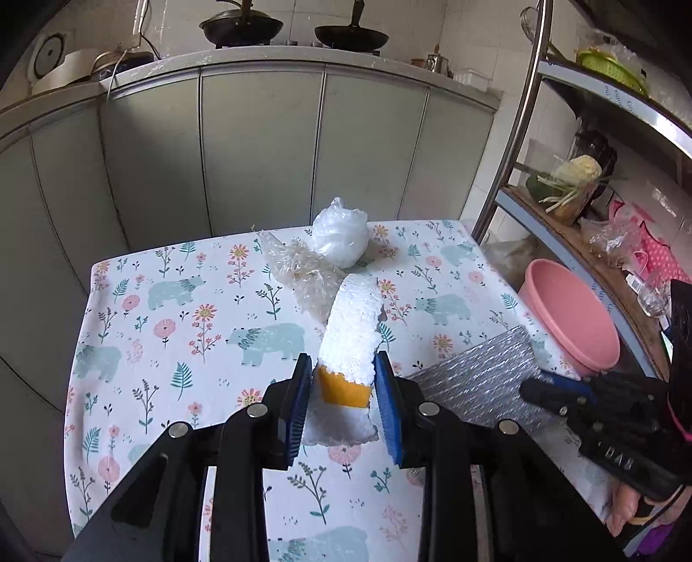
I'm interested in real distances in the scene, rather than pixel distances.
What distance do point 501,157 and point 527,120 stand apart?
1.844 feet

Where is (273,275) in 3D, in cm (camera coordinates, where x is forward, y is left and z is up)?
(25.4, 6.9, 1.9)

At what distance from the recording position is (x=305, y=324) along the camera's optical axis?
0.748ft

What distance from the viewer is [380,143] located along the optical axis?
2.853 feet

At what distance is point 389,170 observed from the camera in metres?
0.969

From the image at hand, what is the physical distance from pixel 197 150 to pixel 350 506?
95.5cm

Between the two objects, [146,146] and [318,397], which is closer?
[318,397]

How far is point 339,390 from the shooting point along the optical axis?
11.4 centimetres

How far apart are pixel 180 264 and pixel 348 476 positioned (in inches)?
10.10

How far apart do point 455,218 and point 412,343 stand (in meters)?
1.228

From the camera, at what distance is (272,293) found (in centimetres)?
24.7

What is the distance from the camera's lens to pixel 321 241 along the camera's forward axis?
258mm

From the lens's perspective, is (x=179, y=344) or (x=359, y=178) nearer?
(x=179, y=344)

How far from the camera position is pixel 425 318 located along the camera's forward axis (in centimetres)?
25.5

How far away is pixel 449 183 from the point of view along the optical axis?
1.086 m

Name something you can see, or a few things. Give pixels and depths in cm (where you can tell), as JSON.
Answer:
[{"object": "crumpled clear wrapper", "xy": [303, 273]}, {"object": "table", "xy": [173, 346], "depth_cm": 18.9}, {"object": "white plastic bag ball", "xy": [340, 240], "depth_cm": 25.8}, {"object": "metal shelf rack", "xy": [510, 151], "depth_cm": 50.4}]

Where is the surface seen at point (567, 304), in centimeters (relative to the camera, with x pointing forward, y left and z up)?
(38.2, -43.4, -1.9)

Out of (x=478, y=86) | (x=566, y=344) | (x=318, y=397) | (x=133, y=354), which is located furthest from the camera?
(x=478, y=86)
